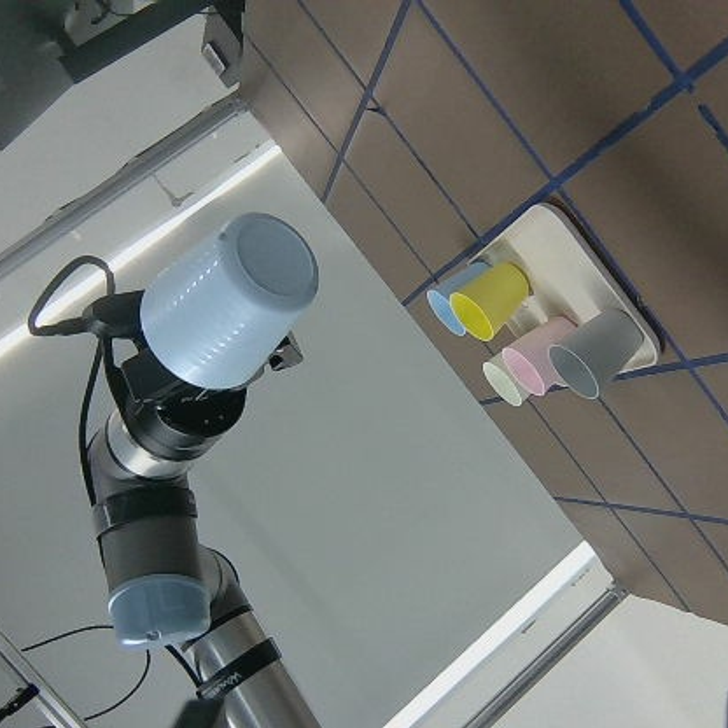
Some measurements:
Operator: How long is the cup at pixel column 602, row 345 in actual size?
Robot: ~0.105 m
Operator: Would the cup at pixel column 602, row 345 make it through a 0.05 m-wide passage? True or false?
Robot: false
